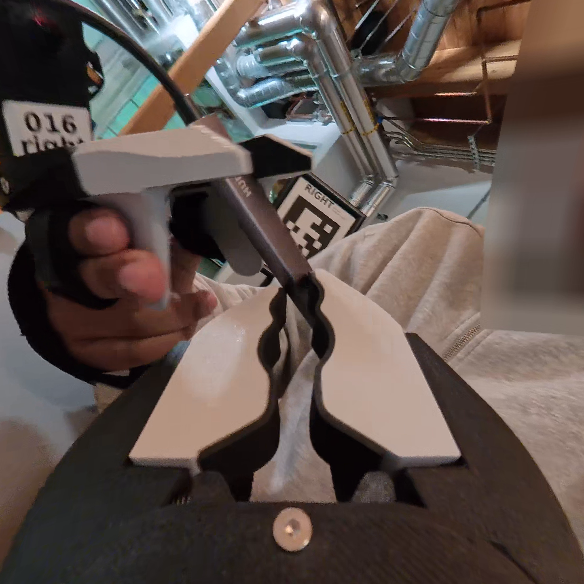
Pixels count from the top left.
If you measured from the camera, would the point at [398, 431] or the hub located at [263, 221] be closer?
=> The point at [398, 431]
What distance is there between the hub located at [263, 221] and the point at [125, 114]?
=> ~589.3 centimeters
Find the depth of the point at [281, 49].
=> ~274.5 centimeters
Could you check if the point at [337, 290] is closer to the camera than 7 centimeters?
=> Nope
